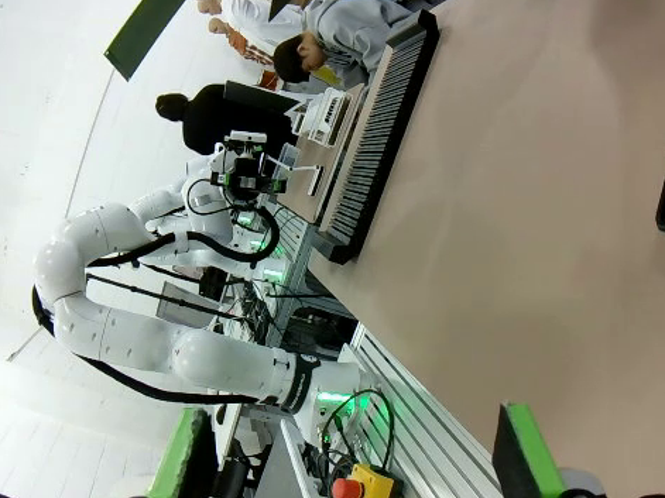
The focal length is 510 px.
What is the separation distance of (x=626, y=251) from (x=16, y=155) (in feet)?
17.736

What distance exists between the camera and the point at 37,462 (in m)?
2.981

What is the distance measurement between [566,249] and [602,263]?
47mm

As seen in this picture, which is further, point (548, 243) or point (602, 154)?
point (548, 243)

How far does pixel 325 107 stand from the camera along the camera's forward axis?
2.362 m

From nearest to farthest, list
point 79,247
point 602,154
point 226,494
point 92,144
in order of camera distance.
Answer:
point 602,154 → point 79,247 → point 226,494 → point 92,144

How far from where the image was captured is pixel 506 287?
0.461m

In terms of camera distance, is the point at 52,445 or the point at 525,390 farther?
the point at 52,445

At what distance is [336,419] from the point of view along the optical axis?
0.987 m

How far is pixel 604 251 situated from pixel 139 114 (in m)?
4.936

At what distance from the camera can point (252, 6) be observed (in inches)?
134.11

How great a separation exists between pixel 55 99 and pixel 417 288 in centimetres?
494.3

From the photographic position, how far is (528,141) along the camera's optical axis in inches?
19.58

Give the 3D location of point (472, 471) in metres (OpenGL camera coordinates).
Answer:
(0.192, -0.304, -0.632)

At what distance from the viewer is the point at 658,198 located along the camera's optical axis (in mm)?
310

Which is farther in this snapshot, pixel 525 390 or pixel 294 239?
pixel 294 239

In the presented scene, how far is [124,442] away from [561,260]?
409.4 centimetres

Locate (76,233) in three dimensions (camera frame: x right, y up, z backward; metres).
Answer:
(-0.525, 0.037, -0.956)

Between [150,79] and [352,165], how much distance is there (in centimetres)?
423.3

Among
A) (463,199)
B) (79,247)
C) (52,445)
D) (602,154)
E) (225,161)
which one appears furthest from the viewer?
(52,445)

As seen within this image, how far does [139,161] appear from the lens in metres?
4.735

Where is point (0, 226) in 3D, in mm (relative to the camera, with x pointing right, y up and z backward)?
(-3461, 277, -4524)

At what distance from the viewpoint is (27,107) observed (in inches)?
170.21
